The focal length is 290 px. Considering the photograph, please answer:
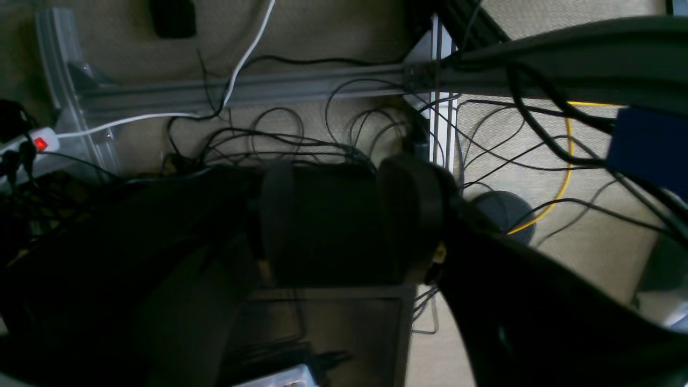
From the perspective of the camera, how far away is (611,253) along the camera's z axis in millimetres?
925

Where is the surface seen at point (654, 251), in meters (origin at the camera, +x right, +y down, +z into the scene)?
(0.982, 0.177, 0.924)

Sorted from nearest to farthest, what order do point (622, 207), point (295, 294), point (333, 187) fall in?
point (295, 294) → point (333, 187) → point (622, 207)

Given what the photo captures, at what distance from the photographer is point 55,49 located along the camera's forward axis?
0.628 metres

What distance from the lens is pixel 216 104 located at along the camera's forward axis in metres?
0.694

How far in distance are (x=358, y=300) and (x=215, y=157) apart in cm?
61.8

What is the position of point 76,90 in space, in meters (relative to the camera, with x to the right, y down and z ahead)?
(-0.641, -0.248, 0.673)

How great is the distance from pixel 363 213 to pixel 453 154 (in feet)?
1.290

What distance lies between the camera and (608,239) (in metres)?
0.909

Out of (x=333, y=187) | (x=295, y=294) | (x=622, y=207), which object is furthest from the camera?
(x=622, y=207)

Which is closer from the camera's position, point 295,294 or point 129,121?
point 295,294

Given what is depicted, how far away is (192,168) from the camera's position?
30.20 inches

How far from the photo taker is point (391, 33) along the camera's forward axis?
660 millimetres

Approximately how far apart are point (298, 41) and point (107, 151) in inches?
21.99

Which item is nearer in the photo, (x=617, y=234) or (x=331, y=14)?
(x=331, y=14)

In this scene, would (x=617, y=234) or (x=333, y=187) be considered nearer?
(x=333, y=187)

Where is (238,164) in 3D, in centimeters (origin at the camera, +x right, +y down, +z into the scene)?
(-29.3, -8.4, 76.9)

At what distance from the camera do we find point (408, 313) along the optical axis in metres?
0.316

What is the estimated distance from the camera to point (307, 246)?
36.3 cm

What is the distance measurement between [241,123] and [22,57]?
500mm

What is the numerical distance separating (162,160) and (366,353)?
0.727 metres

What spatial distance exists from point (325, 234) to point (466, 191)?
0.572 m

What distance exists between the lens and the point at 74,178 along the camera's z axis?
70.9 centimetres
